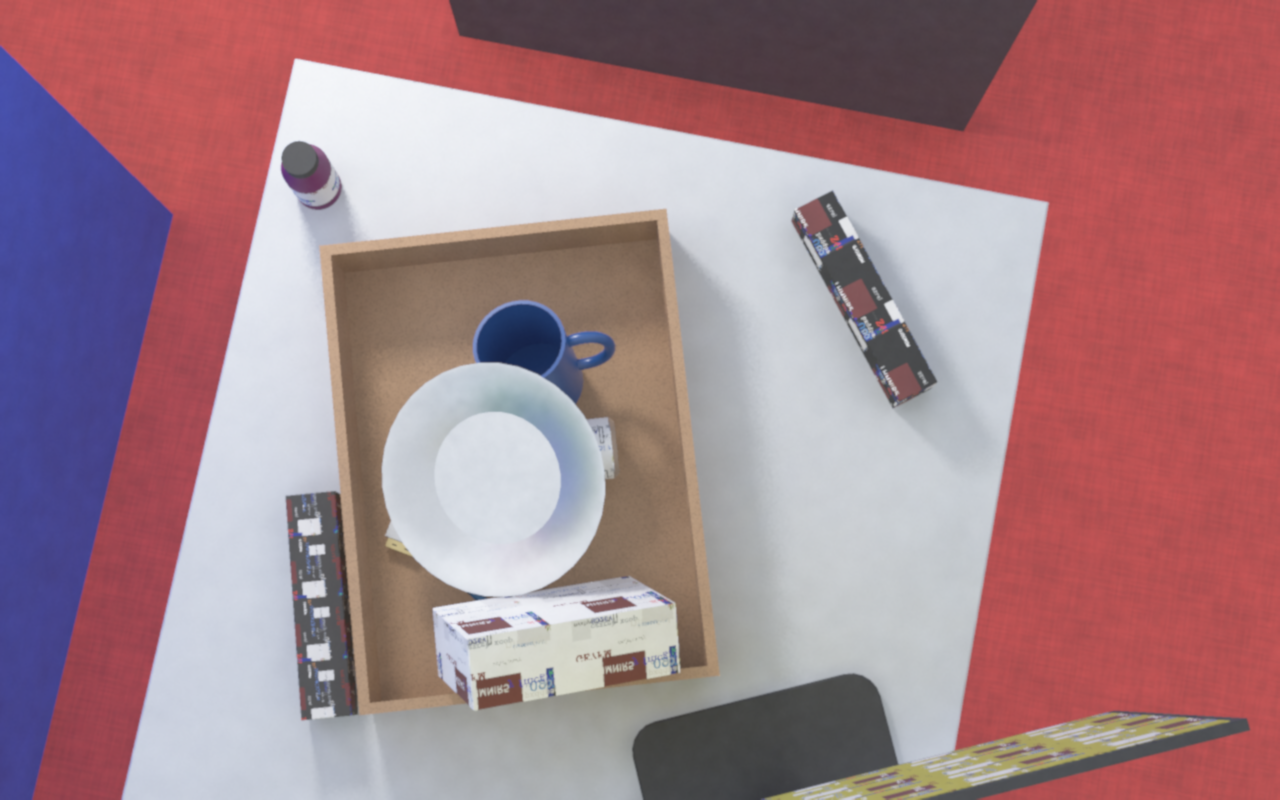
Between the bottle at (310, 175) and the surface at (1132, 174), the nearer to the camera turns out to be the bottle at (310, 175).
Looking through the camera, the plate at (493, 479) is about 5.3 feet away.
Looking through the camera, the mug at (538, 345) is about 5.5 feet away.
